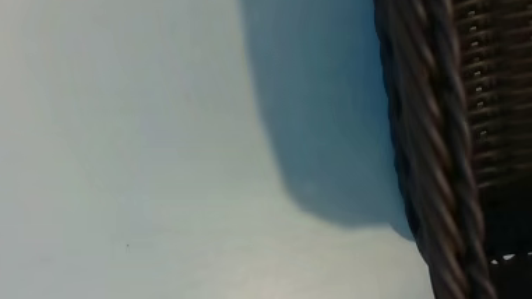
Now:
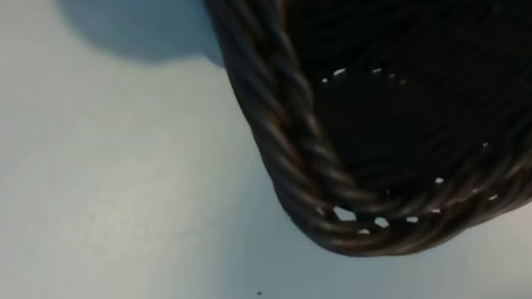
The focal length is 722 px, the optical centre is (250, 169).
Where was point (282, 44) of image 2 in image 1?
[478, 258]
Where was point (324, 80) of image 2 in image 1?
[494, 262]
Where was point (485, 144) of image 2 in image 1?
out of view
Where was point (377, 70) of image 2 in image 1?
out of view
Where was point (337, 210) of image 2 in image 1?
out of view
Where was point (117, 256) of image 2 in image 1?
out of view
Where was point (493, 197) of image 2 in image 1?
out of view
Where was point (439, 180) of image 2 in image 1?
out of view
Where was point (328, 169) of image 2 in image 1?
out of view
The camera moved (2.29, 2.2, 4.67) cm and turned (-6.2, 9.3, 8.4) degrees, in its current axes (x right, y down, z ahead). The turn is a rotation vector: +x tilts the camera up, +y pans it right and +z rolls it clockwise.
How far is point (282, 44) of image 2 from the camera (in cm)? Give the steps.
Same point in image 1: (478, 258)
Lens distortion: small
With the camera's turn undone = (478, 258) rotated by (6.2, -9.3, -8.4) degrees = (358, 153)
Shift in y = 153 - 44 = 109 px
Pixels from centre = 153 - 169 = -16 px
Depth = (focal length × move down - pixels from centre × move ahead) / shift = (722 × 2.2 - (-16) × 4.67) / 109 = (1588.4 - (-74.72)) / 109 = 1663.12 / 109 = 15.3 cm
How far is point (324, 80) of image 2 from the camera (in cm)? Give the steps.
Same point in image 1: (494, 262)
Lens distortion: small
With the camera's turn undone = (494, 262) rotated by (6.2, -9.3, -8.4) degrees = (373, 155)
Shift in y = 155 - 80 = 75 px
Pixels from centre = 155 - 169 = -14 px
Depth = (focal length × move down - pixels from centre × move ahead) / shift = (722 × 2.2 - (-14) × 4.67) / 75 = (1588.4 - (-65.38)) / 75 = 1653.78 / 75 = 22.1 cm
